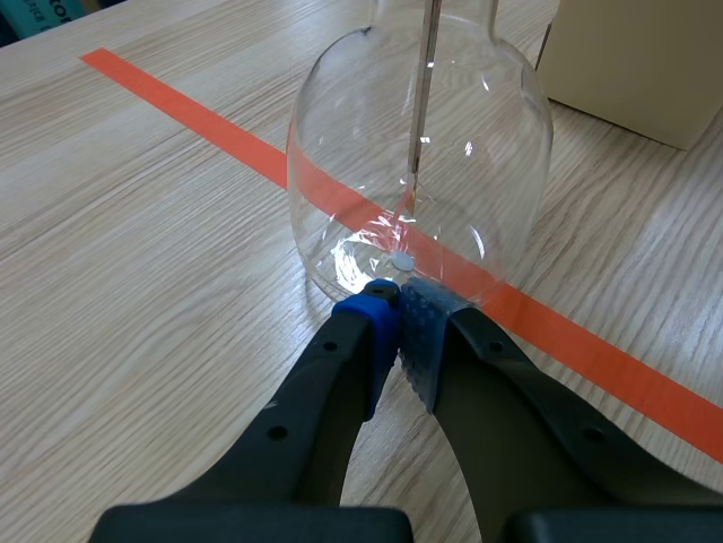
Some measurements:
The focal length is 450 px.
Query: Give me the depth of the spot at pixel (353, 55). (in centimetres) Answer in a sentence.
Result: The image puts the spot at pixel (353, 55) at a depth of 12.6 centimeters.
Query: Give me the depth of the spot at pixel (468, 387). (in centimetres) Answer in a sentence.
Result: The image puts the spot at pixel (468, 387) at a depth of 10.9 centimeters.
Query: Give me the depth of the inner rod at (421, 102). (in centimetres) Answer in a sentence.
Result: The image puts the inner rod at (421, 102) at a depth of 12.5 centimeters.
Query: Give me the depth of the spot at pixel (598, 114). (in centimetres) Answer in a sentence.
Result: The image puts the spot at pixel (598, 114) at a depth of 26.0 centimeters.
Query: Give me the depth of the spot at pixel (393, 126). (in centimetres) Answer in a sentence.
Result: The image puts the spot at pixel (393, 126) at a depth of 13.1 centimeters.
Query: Give me the depth of the spot at pixel (656, 68). (in centimetres) Answer in a sentence.
Result: The image puts the spot at pixel (656, 68) at a depth of 22.7 centimeters.
Query: How far into the scene is the spot at pixel (316, 125), counting from the camera? (in centimetres) Answer in a sentence.
Result: Looking through the camera, the spot at pixel (316, 125) is about 14.0 centimeters away.
Query: Give the depth of the spot at pixel (245, 302) relative to the camera. (in centimetres) Answer in a sentence.
Result: Seen from the camera, the spot at pixel (245, 302) lies at a depth of 18.9 centimeters.
